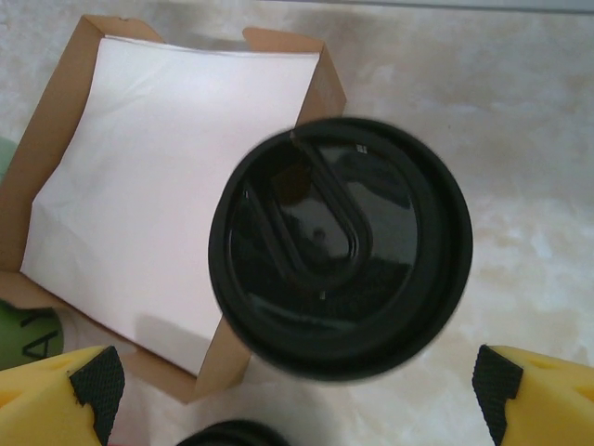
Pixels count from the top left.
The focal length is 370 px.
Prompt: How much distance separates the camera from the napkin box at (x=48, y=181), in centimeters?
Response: 28.4 cm.

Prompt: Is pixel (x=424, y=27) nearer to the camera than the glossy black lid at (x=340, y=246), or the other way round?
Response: The glossy black lid at (x=340, y=246).

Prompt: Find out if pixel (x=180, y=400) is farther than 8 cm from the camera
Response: Yes.

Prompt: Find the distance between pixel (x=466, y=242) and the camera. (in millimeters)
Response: 105 mm.

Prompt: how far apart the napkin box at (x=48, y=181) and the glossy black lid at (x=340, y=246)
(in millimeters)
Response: 276 mm.

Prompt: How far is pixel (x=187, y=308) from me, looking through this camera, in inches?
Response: 8.8 in.

